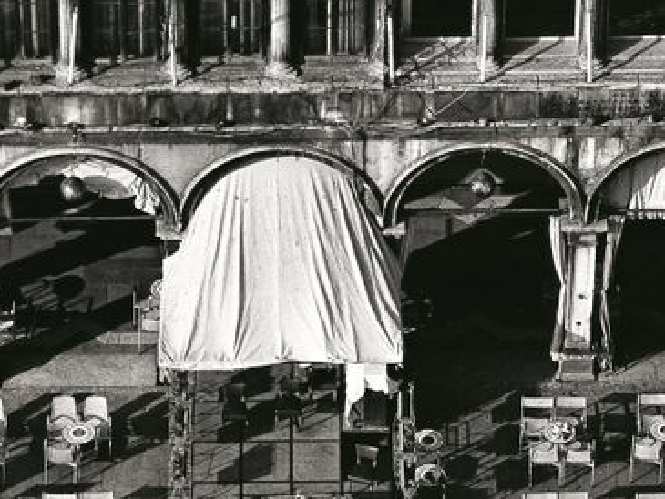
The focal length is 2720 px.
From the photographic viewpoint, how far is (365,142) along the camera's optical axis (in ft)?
197

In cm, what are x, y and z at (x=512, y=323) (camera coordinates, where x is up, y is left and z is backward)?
(-176, -431, -6493)

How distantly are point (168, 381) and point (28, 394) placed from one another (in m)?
3.25

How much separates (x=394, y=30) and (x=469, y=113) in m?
2.49

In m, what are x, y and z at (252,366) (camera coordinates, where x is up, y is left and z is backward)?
(-2.50, 1.70, -57.86)

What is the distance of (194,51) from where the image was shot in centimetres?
5960

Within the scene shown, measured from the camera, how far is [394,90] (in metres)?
59.5

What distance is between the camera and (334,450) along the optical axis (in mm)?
59029

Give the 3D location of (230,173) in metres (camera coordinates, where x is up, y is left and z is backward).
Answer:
(1.67, 2.26, -60.12)

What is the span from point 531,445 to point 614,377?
4.78 m

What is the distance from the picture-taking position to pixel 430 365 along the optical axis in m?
63.5

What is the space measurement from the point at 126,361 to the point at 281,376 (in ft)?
13.9

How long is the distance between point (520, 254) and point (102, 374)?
1112cm

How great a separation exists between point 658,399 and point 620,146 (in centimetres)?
568

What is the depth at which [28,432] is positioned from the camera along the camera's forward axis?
6114 cm

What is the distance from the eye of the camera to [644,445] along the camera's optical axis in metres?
59.2

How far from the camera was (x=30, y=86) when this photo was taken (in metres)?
59.5

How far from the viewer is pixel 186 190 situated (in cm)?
6030
